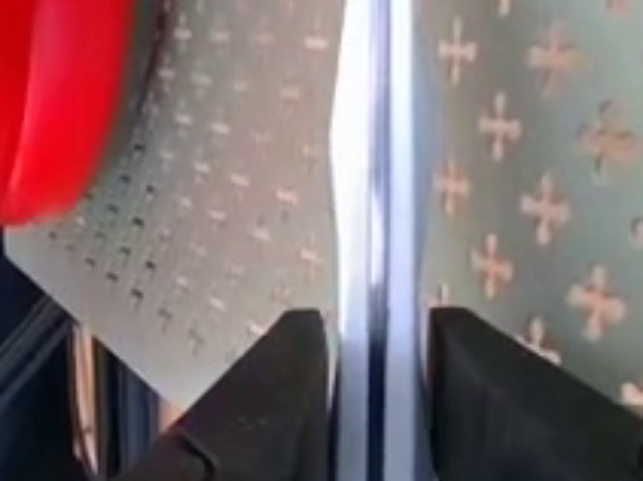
how far apart the surface at (291, 464) and the surface at (394, 56) approximately 51 mm
Measure how far the surface at (385, 385) and the surface at (263, 25) are from each other. approximately 73 mm
Straight-line distance, the surface at (318, 348) to the surface at (83, 281)? approximately 161 mm
Camera distance of the surface at (385, 385)? approximately 102 mm
Of the two, the surface at (394, 56) and the surface at (263, 25), which one is farther back? the surface at (263, 25)
What's the camera's distance to the surface at (318, 348)? approximately 94 mm
Which is closest to the camera between the surface at (83, 281) and the surface at (291, 464)? the surface at (291, 464)
